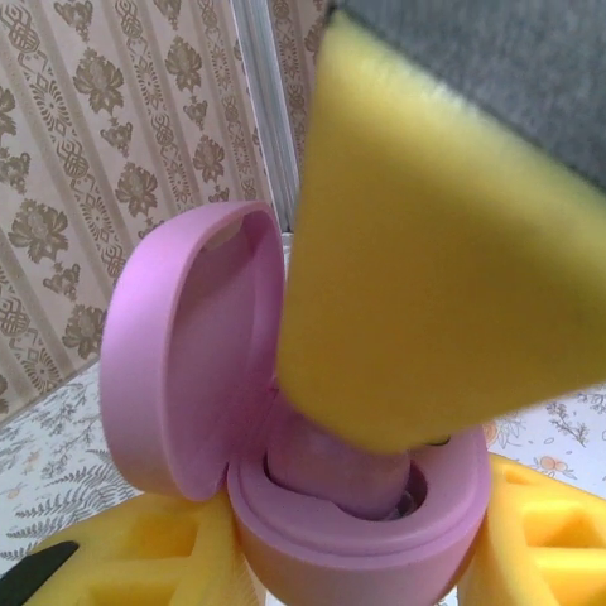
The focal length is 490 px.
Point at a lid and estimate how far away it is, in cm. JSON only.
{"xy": [188, 347], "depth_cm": 7.6}
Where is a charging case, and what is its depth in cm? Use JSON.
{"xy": [191, 398], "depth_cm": 7.5}
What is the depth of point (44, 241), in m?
0.561
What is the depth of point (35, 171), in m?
0.542
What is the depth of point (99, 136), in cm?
59.9
